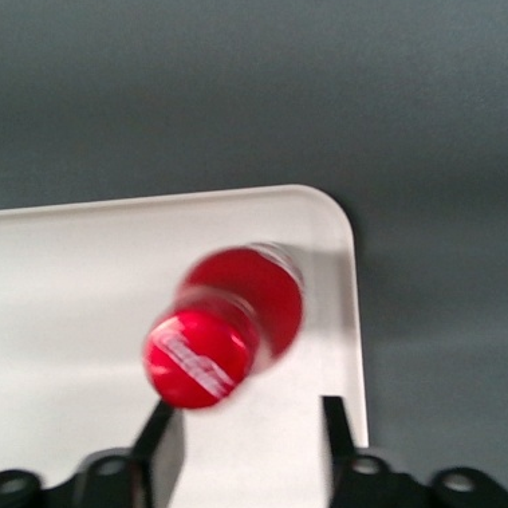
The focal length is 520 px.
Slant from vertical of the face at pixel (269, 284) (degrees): 21 degrees
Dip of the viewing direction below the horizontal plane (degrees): 86 degrees
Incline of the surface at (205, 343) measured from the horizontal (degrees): 5 degrees
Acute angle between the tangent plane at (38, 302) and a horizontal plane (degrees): 0 degrees
